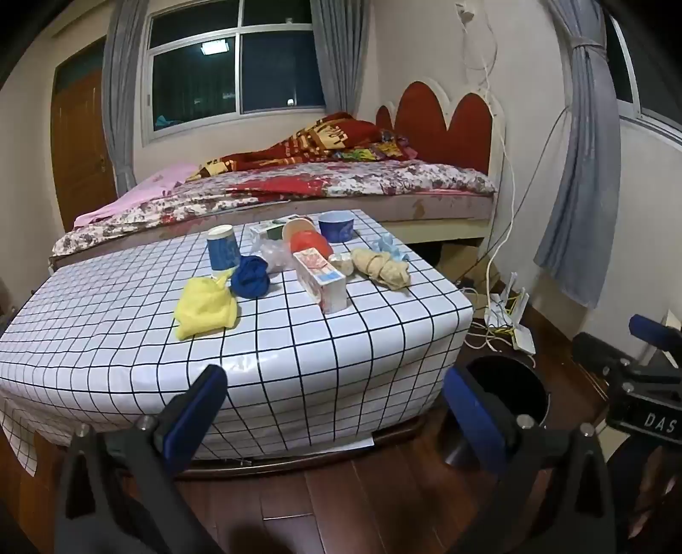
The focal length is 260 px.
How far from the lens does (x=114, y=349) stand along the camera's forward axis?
0.915 feet

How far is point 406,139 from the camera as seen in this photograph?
147.4 cm

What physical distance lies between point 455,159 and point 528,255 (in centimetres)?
61.9

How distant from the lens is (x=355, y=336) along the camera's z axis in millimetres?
310

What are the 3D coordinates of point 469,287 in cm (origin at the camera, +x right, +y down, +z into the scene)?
(63.3, -1.7, 108.8)

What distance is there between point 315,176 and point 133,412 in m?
0.85

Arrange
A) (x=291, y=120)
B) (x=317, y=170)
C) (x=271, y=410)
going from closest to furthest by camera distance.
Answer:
(x=271, y=410) → (x=317, y=170) → (x=291, y=120)

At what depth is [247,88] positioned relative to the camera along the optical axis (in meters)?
1.59

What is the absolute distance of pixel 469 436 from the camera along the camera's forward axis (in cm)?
7.6

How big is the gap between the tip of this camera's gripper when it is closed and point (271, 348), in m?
0.18

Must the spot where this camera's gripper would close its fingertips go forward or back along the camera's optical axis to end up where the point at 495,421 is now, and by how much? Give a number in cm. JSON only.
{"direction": "back", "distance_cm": 6.7}

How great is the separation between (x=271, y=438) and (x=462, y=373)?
0.38 metres

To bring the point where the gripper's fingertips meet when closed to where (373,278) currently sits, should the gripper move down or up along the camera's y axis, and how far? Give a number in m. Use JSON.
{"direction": "up", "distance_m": 0.055}

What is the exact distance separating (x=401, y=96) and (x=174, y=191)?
1.57 meters

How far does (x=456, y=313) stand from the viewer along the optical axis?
0.34 metres

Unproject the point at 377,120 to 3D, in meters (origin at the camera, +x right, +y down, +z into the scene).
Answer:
(0.384, -1.450, 1.851)

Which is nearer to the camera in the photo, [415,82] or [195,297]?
[195,297]

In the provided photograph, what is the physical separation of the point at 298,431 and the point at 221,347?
19.5 cm

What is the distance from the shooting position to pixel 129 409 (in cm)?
24.6

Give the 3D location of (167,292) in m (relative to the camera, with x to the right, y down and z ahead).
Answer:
(-0.302, 0.003, 0.410)

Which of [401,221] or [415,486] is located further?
[401,221]

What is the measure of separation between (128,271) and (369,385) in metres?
0.59

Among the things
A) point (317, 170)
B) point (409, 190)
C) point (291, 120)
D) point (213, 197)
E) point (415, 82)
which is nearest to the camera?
point (213, 197)

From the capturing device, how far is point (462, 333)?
354 mm

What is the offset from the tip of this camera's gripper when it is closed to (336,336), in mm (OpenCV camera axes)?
(5, 19, 179)

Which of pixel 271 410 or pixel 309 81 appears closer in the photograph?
pixel 271 410

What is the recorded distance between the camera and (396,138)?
1.48m
